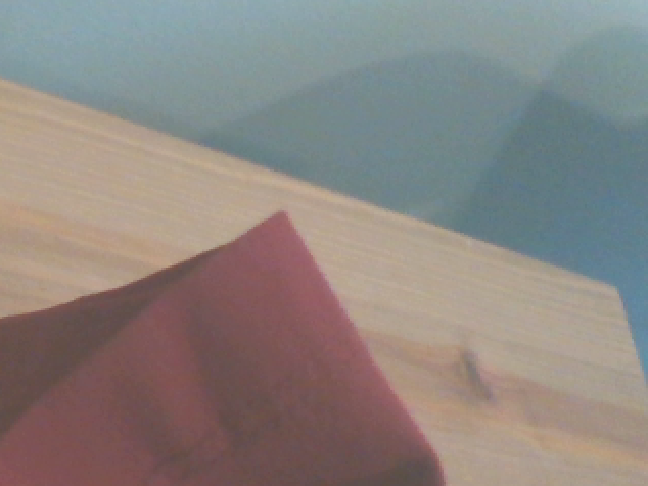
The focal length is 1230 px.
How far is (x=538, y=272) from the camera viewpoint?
0.527m

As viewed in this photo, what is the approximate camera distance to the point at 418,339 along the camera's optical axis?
0.445 m

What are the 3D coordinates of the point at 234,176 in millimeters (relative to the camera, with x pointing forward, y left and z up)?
(415, 30, 22)

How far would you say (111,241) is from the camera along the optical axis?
0.361m

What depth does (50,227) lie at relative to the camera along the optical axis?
34.6 centimetres

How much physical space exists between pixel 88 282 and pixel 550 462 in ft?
0.670

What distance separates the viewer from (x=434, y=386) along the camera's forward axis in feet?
1.439

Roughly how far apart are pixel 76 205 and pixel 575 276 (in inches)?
10.32

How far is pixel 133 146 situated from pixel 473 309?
0.158 meters

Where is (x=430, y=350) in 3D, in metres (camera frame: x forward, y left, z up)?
(0.448, -0.037, -0.038)

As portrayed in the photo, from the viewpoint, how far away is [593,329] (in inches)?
21.17

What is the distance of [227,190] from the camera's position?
0.409 meters

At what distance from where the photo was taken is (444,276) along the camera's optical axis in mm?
475

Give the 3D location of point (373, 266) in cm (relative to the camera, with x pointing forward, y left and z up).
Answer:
(44.6, -1.7, -0.8)

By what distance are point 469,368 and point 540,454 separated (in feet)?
0.135

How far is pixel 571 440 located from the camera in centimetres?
48.5
